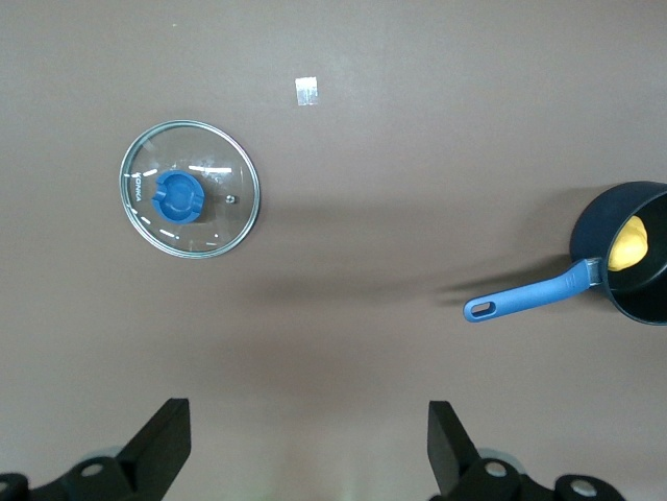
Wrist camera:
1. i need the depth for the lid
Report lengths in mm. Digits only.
451
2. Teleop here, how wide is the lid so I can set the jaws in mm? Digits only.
168
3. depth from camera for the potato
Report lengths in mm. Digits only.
499
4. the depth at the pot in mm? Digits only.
529
